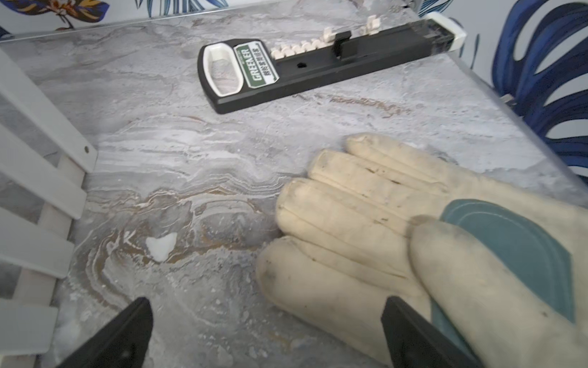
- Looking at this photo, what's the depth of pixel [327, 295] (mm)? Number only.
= 135
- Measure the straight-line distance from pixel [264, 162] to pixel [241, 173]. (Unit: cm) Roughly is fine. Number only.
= 2
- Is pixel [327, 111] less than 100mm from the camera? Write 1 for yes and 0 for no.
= 0
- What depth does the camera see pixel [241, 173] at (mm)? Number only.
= 189
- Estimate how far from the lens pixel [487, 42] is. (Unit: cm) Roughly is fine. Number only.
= 31
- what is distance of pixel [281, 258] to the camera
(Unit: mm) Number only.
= 138
